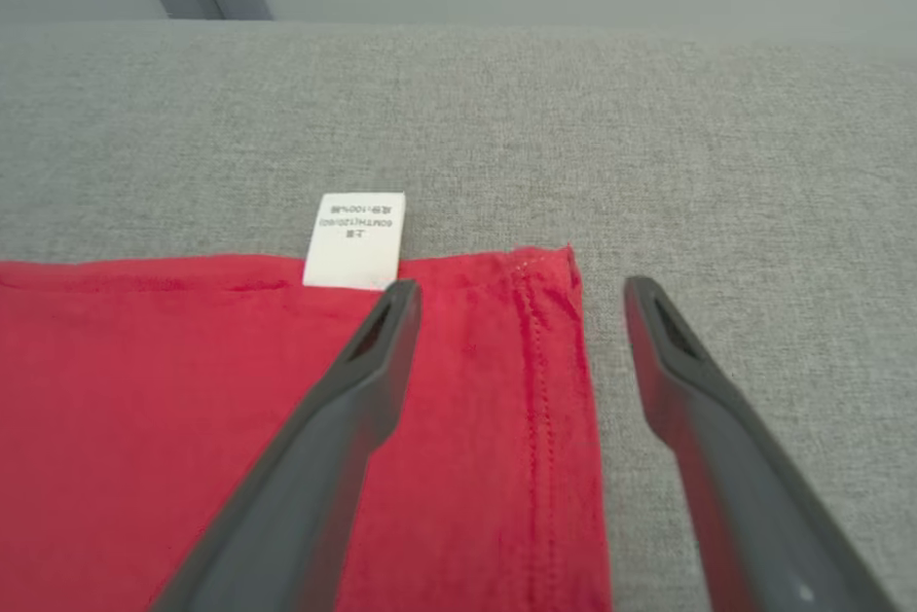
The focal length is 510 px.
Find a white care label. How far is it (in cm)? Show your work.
Location: (355, 239)
Endpoints: (349, 288), (360, 193)
Size in pixels = sqrt((360 - 349)**2 + (288 - 193)**2) = 96 px
Physical size ~ 3.0 cm
Distance from the camera = focal length * physical size / size in pixels = 510 * 3.0 / 96 = 15.9 cm
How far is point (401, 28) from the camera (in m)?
0.230
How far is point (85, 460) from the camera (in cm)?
12.2
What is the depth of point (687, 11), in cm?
55.0
